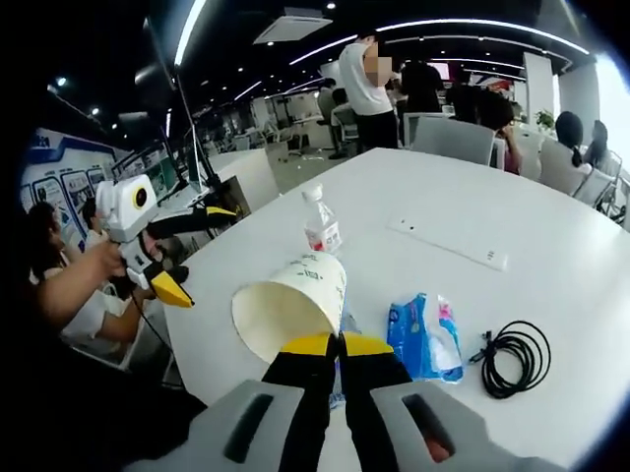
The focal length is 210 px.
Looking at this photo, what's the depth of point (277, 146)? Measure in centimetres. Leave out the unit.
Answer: 456.4
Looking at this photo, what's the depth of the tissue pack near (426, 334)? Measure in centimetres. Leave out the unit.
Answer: 23.0
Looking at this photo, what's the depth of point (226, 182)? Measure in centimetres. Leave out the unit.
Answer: 184.5
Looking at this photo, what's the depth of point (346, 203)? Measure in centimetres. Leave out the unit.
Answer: 64.1
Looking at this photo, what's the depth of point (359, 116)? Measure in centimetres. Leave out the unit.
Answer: 142.7
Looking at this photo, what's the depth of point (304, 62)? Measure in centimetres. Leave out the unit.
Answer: 398.7
